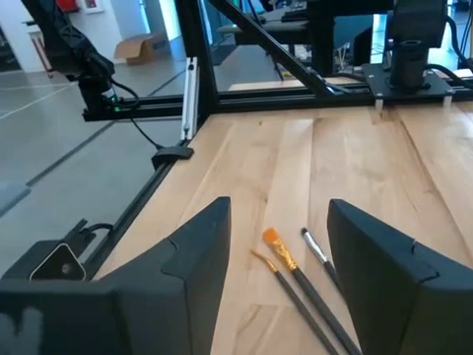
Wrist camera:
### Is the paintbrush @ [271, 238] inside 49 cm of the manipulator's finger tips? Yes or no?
Yes

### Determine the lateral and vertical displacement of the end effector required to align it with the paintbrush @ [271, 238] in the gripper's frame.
Right by 0.5 cm / down by 10.6 cm

